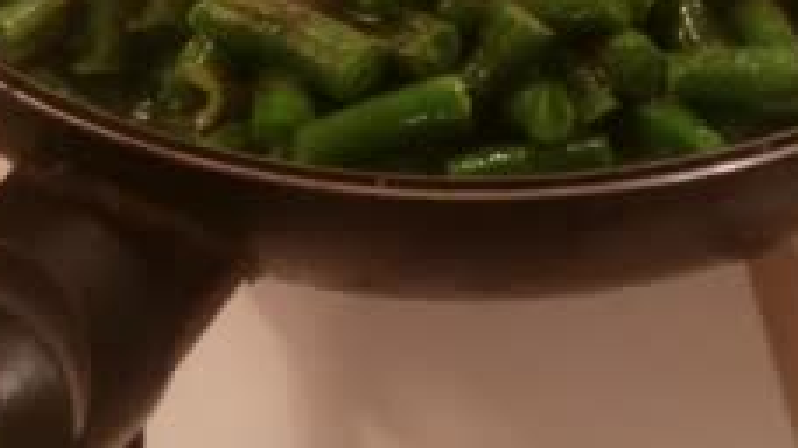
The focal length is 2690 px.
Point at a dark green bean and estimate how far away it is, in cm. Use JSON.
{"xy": [292, 40], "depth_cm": 50.1}
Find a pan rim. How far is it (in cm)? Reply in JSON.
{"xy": [428, 183], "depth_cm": 43.1}
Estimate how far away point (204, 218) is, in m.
0.44
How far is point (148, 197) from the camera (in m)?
0.44
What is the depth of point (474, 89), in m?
0.50
